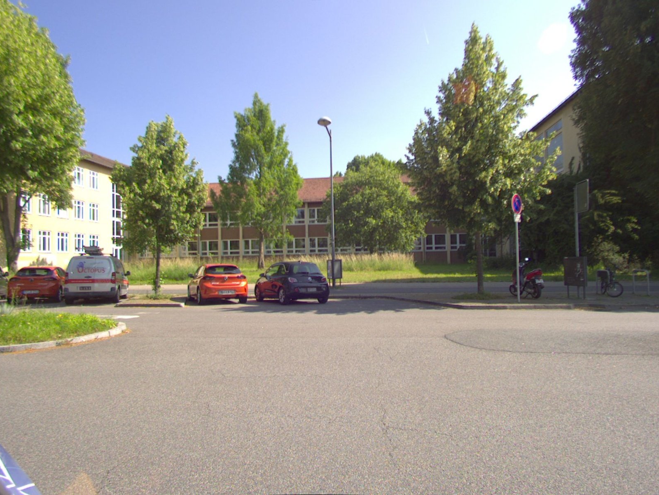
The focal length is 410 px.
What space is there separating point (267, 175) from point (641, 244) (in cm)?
2525

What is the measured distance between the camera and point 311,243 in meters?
58.0

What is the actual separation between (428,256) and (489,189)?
123ft

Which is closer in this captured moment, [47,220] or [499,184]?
[499,184]

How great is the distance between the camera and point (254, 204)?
30.1 m

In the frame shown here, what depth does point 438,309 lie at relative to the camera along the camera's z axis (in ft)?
39.4

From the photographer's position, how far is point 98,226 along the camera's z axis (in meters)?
47.3

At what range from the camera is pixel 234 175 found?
33732 mm

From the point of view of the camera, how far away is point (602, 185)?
26733mm

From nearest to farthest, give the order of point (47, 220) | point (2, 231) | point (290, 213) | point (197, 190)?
point (197, 190)
point (290, 213)
point (2, 231)
point (47, 220)

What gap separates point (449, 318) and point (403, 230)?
28.1 metres

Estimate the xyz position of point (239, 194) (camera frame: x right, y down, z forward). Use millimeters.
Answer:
(-7078, -4058, 32091)

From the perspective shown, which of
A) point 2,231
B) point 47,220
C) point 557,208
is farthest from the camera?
point 47,220

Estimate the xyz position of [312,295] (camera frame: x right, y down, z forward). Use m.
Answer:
(-0.56, 1.56, 13.61)

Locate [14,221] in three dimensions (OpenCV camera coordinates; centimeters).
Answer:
(-2866, -229, 3660)

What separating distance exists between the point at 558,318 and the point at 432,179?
18.3ft

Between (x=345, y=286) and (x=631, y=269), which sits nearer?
(x=345, y=286)

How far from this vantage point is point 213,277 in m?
13.9

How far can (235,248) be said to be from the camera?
185ft

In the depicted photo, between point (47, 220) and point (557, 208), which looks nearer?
point (557, 208)

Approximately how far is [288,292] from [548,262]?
20.6 metres

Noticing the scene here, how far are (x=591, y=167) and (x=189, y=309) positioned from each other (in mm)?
26915

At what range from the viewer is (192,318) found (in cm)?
1053
